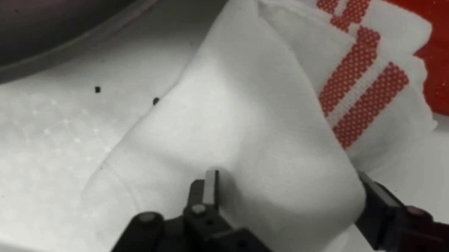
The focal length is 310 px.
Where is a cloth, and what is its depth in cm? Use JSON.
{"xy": [293, 106], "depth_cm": 12.5}
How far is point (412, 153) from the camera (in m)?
0.19
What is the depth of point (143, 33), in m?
0.17
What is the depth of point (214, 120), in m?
0.15
